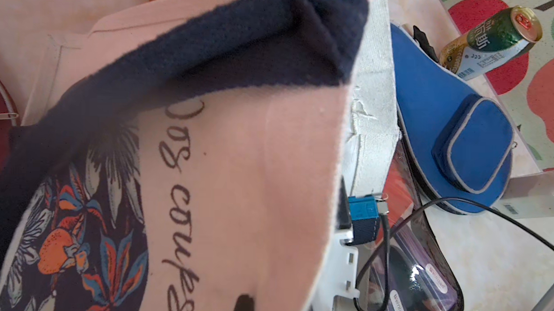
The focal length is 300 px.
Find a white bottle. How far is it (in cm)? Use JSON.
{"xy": [543, 194], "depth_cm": 38.8}
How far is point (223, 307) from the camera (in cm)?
9.4
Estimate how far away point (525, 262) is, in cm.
44.4
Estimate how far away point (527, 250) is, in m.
0.452
